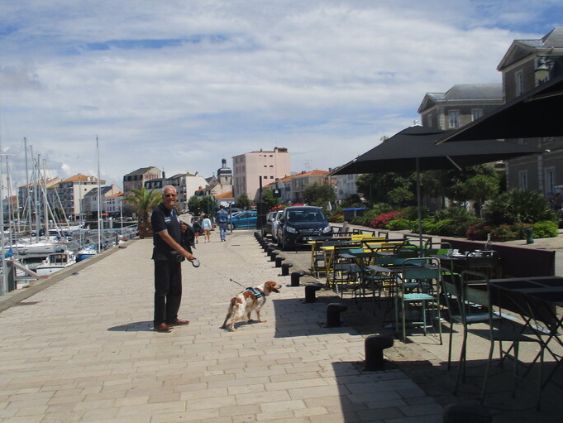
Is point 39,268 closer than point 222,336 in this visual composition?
No

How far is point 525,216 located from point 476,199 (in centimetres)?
885

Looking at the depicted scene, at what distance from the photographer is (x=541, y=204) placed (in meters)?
22.2

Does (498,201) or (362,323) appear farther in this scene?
(498,201)

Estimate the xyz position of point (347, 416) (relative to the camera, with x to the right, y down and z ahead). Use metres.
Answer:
(0.52, 1.61, 4.34)

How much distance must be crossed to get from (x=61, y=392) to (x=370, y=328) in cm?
385

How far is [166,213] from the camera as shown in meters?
7.58

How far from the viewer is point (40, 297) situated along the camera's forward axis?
1196cm

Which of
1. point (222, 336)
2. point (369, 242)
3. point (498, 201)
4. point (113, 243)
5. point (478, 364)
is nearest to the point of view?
point (478, 364)

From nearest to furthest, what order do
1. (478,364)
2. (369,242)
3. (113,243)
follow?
(478,364) < (369,242) < (113,243)

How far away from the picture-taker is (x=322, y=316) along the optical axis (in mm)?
8137

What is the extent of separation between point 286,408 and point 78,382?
7.57 feet

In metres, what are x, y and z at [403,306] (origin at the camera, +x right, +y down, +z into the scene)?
(1.37, 1.08, 6.31)

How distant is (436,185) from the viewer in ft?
130

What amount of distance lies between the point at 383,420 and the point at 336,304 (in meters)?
3.24

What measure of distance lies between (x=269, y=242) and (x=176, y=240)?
19655 millimetres

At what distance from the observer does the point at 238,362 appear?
19.7ft

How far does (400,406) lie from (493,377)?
1139 millimetres

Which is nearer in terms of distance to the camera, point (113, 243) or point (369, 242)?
point (369, 242)

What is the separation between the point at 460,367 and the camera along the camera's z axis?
4.78 meters

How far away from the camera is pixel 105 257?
80.5 feet

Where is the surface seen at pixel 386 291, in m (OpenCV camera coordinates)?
(1.65, 1.27, 8.77)

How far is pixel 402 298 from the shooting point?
20.6ft
